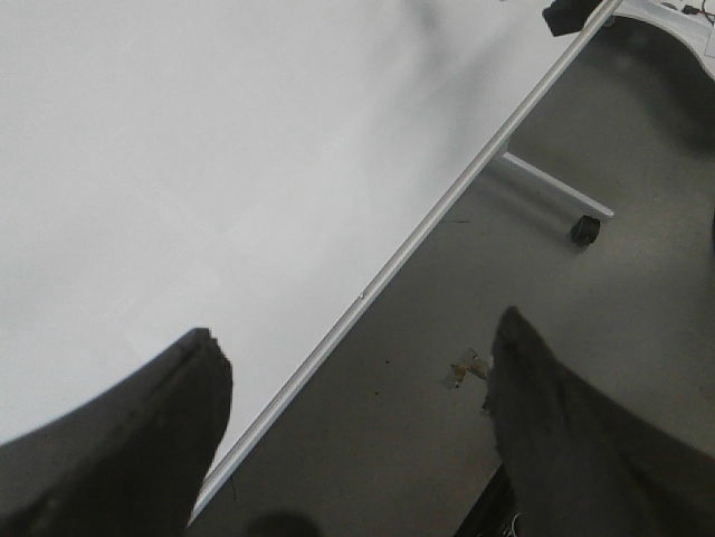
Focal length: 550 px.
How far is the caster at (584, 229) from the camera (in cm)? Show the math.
Actual size ≈ 7.2 cm
Endpoints: (577, 246), (591, 217)
Apparent size = √((591 - 577)² + (246 - 217)²) = 32 px
Depth = focal length · actual size / apparent size = 550 · 7.2 / 32 = 123.8 cm
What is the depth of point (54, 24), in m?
0.30
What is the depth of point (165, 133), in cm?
35.1
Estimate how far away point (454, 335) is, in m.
1.19
